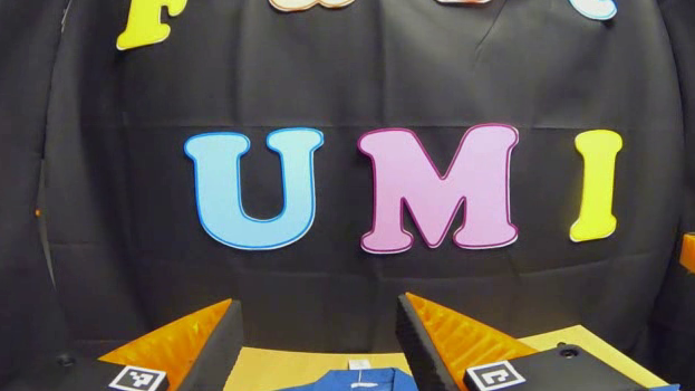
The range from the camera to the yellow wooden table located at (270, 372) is 73 centimetres.
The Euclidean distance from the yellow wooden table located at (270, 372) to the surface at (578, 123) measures 98 centimetres.
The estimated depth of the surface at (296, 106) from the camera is 79 centimetres.
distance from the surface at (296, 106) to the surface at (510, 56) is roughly 53 centimetres
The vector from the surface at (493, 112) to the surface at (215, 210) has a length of 70 centimetres.
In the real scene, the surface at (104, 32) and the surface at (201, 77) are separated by 40 centimetres, point to point.
